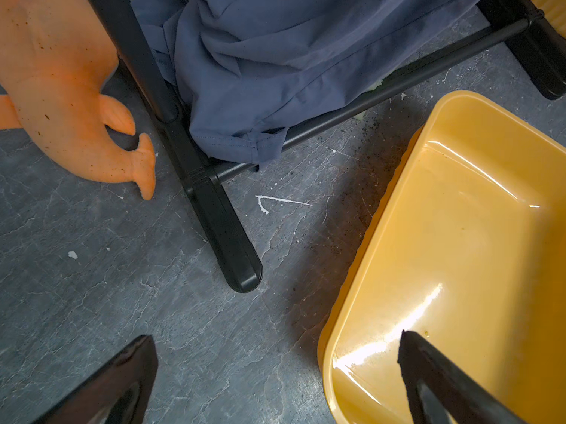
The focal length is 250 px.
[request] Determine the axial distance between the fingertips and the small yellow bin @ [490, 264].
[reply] 18.9cm
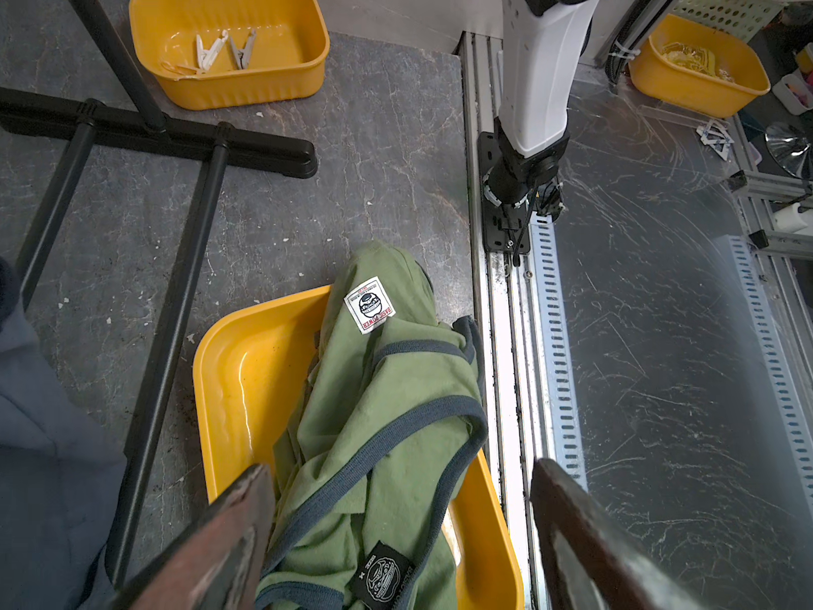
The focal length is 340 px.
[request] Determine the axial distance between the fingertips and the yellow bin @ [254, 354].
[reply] 26.0cm
